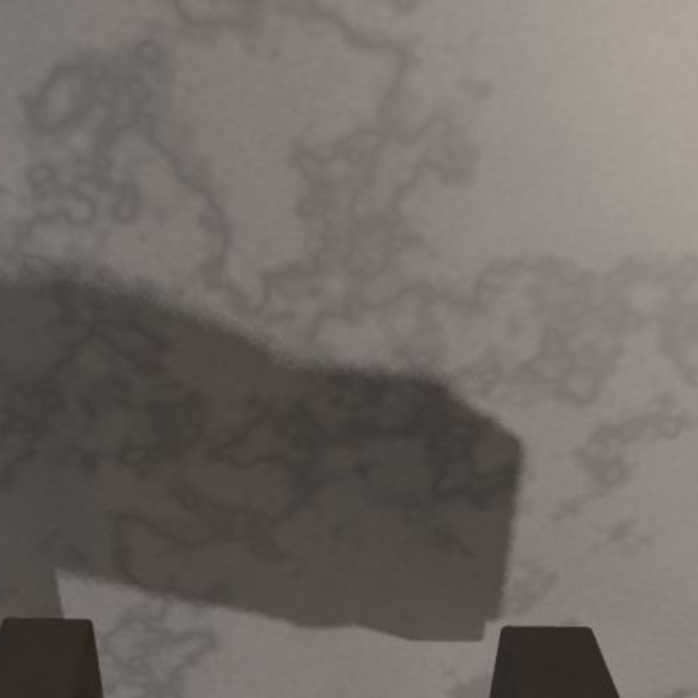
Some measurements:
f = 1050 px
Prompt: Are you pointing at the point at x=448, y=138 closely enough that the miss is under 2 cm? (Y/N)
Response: N.

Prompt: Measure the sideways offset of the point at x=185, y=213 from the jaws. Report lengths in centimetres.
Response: 1.0 cm to the left.

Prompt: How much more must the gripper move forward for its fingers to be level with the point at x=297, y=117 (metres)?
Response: Roughly 0.016 m.

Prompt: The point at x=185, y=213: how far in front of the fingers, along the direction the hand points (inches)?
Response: Roughly 0.6 in.

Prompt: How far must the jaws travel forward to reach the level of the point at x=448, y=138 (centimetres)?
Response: Roughly 1.6 cm.

